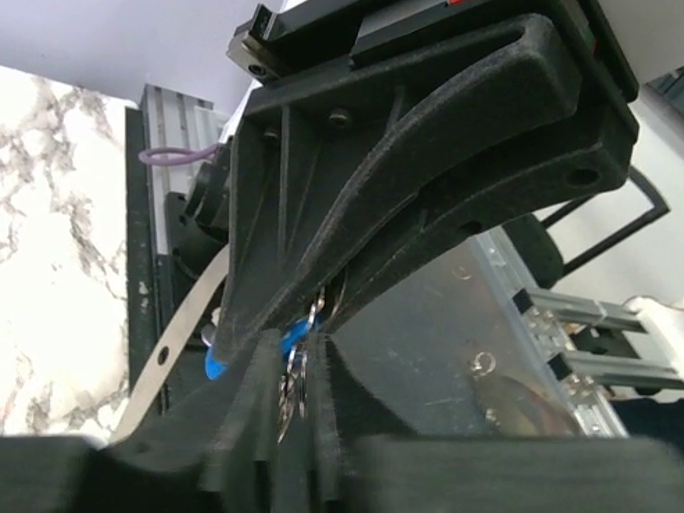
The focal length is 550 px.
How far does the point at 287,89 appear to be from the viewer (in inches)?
6.21

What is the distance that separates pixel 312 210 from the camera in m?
0.15

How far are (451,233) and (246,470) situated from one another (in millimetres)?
101

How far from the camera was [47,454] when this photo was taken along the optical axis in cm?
3.2

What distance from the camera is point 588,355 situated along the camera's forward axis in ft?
2.49

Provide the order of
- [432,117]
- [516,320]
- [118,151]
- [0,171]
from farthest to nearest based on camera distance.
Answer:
1. [516,320]
2. [118,151]
3. [0,171]
4. [432,117]

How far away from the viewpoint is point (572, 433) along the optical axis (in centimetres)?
64.8

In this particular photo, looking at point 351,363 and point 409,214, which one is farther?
point 351,363

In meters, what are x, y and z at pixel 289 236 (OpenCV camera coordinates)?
(-0.015, -0.006, 0.155)

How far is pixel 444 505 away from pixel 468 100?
0.10m

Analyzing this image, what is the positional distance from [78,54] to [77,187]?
0.21 metres

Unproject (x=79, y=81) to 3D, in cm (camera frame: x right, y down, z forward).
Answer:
(-32.5, -21.7, 66.3)

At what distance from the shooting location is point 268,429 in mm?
94

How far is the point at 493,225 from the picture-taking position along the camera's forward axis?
15.3 centimetres

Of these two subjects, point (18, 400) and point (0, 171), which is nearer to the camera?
point (18, 400)

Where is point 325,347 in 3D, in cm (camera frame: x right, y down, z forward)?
(-0.4, 2.1, 12.7)

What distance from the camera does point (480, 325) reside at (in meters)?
0.71

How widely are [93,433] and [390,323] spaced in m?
0.34

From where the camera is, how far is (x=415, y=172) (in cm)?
13.4

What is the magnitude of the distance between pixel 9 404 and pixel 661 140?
7.535 ft

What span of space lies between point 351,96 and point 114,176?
49.0cm

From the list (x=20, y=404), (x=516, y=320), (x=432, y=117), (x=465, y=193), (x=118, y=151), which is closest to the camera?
(x=432, y=117)

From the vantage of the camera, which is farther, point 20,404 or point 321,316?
point 20,404
